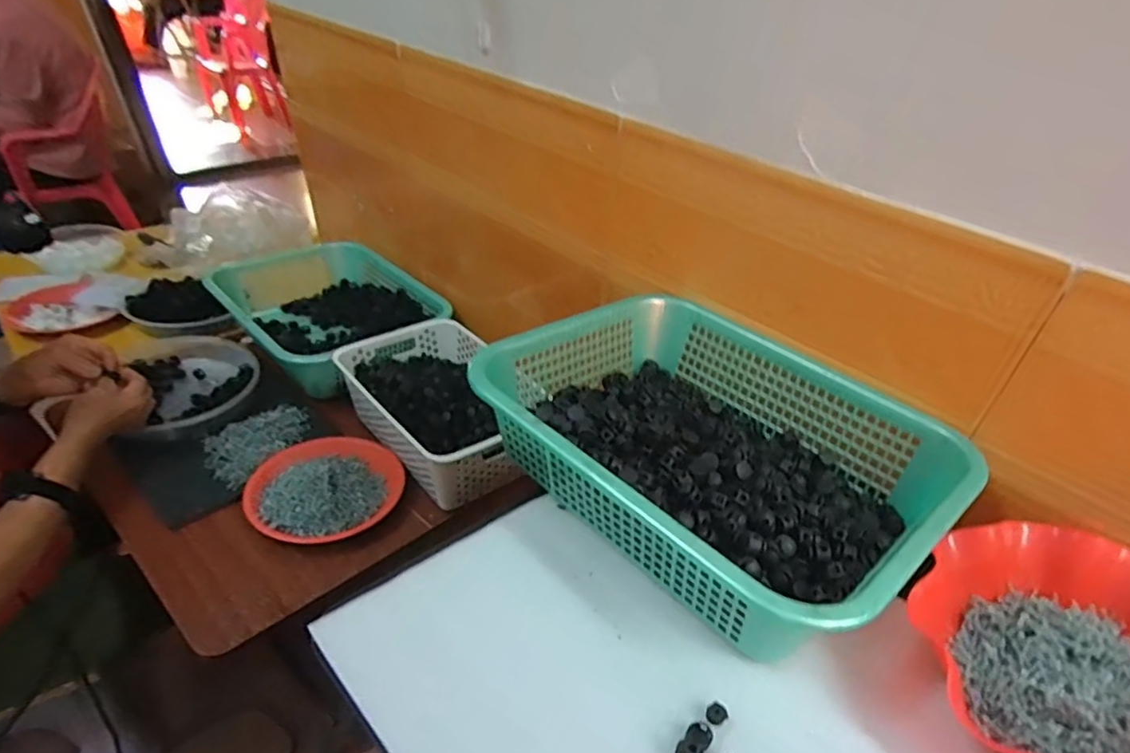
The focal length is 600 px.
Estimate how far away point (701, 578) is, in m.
0.500
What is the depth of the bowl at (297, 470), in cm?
81.0
